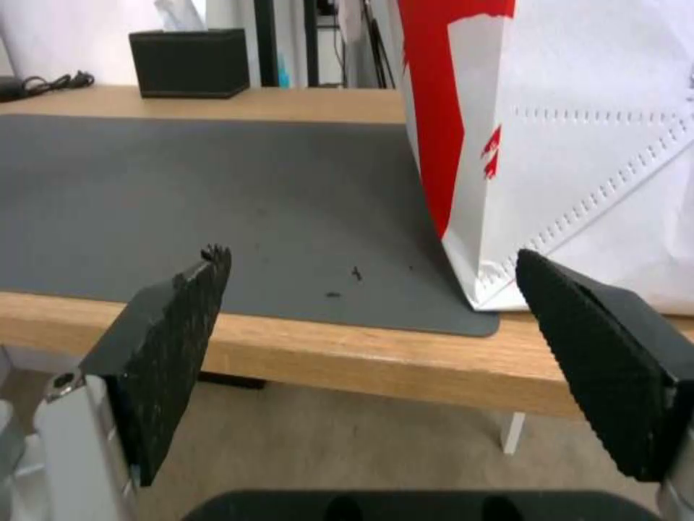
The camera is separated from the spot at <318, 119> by 60.4 cm.
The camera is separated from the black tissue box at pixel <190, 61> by 72.1 cm.
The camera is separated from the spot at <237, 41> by 77.2 cm.
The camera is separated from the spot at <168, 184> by 40.0 cm.
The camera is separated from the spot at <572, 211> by 20.7 cm.
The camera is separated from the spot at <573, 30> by 18.1 cm.
